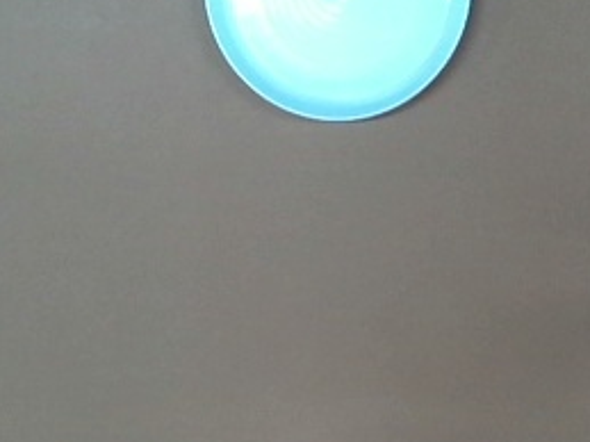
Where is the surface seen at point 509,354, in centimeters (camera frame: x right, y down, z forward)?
(16.4, 10.2, 66.0)

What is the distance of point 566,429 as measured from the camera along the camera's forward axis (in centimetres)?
66.2

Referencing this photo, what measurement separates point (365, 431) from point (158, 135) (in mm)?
277

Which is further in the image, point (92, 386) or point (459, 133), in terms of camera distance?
point (92, 386)

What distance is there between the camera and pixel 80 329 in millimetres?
707

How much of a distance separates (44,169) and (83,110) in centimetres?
5.5

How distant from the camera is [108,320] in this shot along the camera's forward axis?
703 millimetres

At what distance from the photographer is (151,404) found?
0.709 m

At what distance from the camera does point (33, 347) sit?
71.6 centimetres

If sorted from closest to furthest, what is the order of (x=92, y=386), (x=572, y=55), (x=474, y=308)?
1. (x=572, y=55)
2. (x=474, y=308)
3. (x=92, y=386)

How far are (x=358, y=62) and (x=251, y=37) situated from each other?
79 millimetres

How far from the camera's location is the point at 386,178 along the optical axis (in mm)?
652

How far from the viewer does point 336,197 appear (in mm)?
660

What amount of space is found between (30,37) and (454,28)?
31.1 cm

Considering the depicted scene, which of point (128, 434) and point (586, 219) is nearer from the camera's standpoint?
point (586, 219)

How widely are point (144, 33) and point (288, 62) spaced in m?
0.108

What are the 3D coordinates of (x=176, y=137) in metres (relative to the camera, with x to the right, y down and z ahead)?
(-0.086, -0.062, 0.671)

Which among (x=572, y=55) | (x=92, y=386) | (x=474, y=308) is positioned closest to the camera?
(x=572, y=55)

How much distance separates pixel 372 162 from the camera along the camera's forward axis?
0.652 m

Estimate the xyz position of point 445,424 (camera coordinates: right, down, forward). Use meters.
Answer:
(0.117, 0.159, 0.676)

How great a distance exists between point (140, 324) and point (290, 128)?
7.60 inches

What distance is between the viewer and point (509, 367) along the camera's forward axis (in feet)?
2.170
